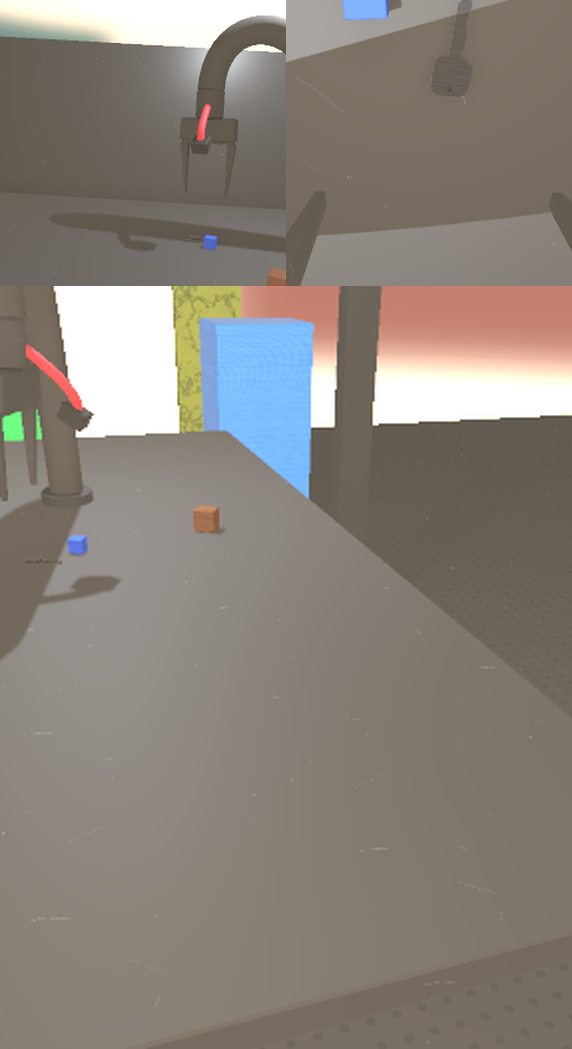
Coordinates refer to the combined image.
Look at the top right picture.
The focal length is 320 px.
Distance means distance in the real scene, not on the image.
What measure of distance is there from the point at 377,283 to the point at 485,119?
0.192m

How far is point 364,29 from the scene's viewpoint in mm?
183

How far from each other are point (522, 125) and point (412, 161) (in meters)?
0.079

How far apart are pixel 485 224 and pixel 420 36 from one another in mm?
160

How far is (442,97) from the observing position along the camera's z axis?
0.208 metres

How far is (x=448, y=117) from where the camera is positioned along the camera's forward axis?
0.215 metres

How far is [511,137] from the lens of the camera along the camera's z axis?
0.226m

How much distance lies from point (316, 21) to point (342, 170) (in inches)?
4.08

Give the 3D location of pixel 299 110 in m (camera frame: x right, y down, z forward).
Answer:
(-0.084, -0.022, 0.206)

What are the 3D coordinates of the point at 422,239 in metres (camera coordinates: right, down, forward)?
(-0.005, 0.082, 0.275)

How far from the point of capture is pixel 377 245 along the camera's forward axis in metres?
0.276

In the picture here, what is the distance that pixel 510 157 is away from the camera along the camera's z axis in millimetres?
235

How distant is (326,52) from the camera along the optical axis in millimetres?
188

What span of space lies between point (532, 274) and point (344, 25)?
266 mm

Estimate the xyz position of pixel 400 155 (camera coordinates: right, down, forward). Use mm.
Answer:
(-20, 9, 229)

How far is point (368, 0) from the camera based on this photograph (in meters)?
0.155

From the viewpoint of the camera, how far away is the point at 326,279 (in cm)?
29.7

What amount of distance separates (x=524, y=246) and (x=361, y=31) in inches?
8.63
